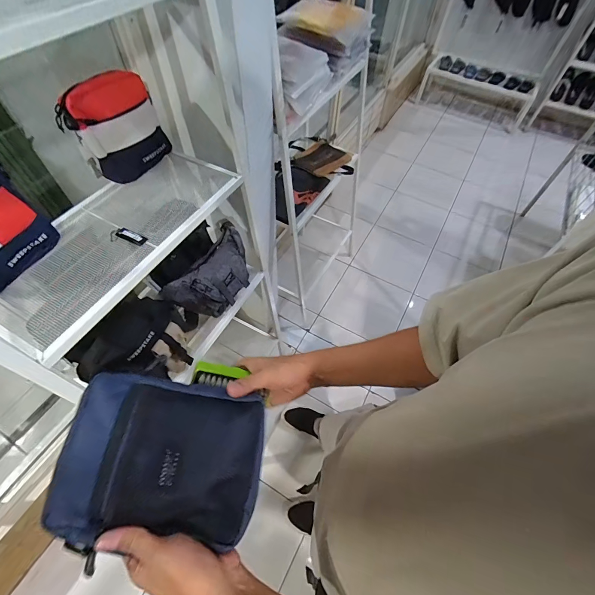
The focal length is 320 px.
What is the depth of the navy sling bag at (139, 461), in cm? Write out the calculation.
Endpoints: (49, 484), (259, 484)
Physical span: about 22.0 cm
Span in pixels = 259 - 49 = 210 px
Distance from the camera = focal length * physical span / span in pixels = 320 * 22.0 / 210 = 33.5 cm
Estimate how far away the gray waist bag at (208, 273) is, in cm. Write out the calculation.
Endpoints: (232, 224), (163, 299)
Physical span: about 29.9 cm
Span in pixels = sqrt((232 - 163)^2 + (299 - 224)^2) = 102 px
Distance from the camera = focal length * physical span / span in pixels = 320 * 29.9 / 102 = 93.8 cm
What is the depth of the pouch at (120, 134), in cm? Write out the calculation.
Endpoints: (74, 84), (146, 173)
Physical span: about 23.8 cm
Span in pixels = sqrt((146 - 74)^2 + (173 - 84)^2) = 114 px
Distance from the camera = focal length * physical span / span in pixels = 320 * 23.8 / 114 = 66.8 cm
